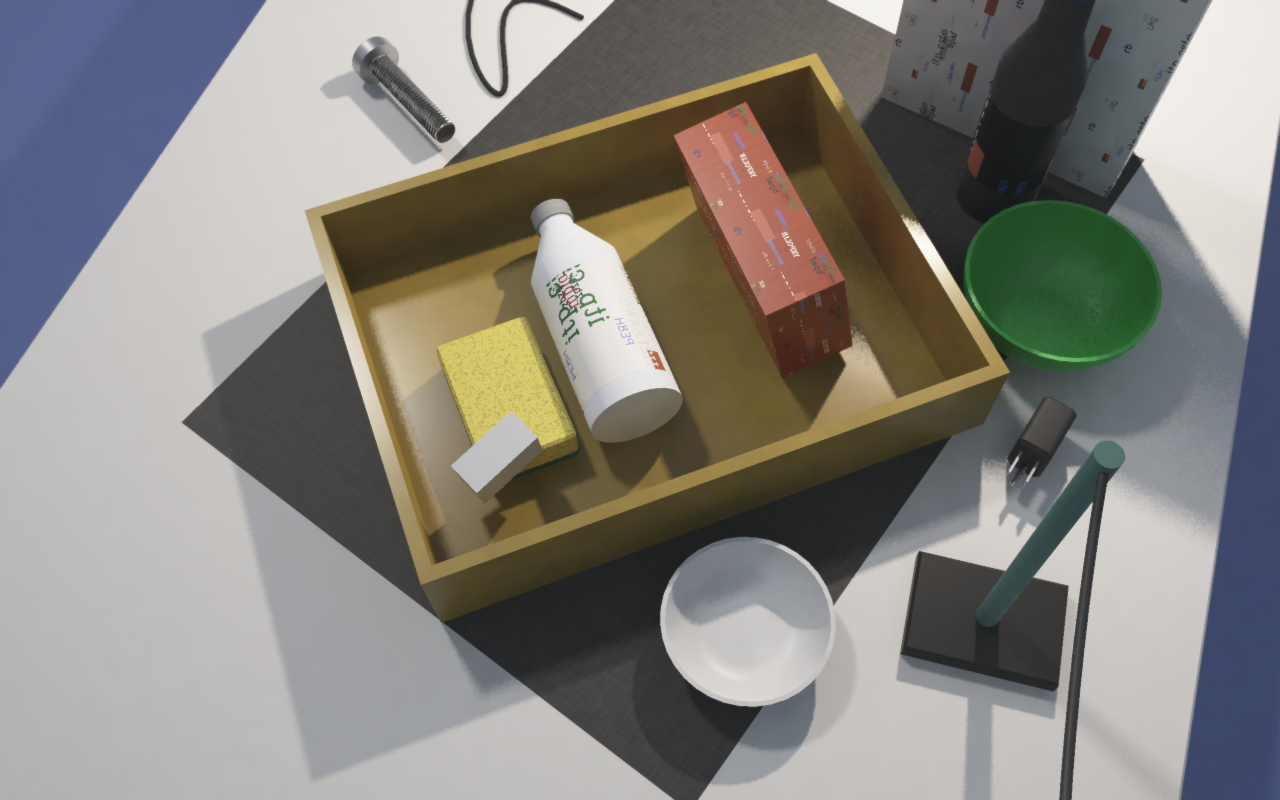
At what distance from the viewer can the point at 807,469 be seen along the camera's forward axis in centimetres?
80.4

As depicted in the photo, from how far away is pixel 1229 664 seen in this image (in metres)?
1.486

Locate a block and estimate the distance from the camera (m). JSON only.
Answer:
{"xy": [497, 457], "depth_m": 0.779}

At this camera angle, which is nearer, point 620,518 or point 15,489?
point 620,518

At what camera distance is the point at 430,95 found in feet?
3.312

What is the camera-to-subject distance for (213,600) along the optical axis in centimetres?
80.6

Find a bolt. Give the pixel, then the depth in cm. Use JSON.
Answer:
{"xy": [386, 72], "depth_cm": 98.6}

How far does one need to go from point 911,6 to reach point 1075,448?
0.349 metres

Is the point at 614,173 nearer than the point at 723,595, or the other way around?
the point at 723,595

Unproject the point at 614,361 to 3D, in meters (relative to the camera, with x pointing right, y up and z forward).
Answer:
(-0.017, 0.026, 0.806)

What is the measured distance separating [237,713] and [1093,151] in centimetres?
72.8

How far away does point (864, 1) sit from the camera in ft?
3.446

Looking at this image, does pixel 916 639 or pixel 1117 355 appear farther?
pixel 1117 355

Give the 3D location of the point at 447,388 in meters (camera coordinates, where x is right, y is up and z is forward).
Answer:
(-0.139, 0.008, 0.875)

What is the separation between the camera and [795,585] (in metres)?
0.788

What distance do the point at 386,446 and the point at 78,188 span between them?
4.420 ft

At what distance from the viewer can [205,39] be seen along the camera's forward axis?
6.585 ft

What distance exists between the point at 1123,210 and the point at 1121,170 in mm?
33

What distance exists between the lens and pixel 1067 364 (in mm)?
821
